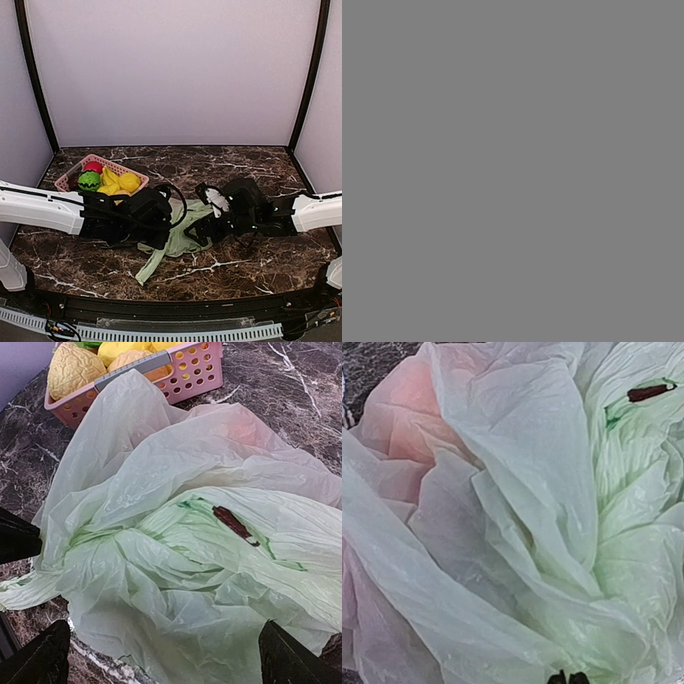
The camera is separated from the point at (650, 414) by 129 millimetres.
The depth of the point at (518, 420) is 122 millimetres.
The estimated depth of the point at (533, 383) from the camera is 127 millimetres.
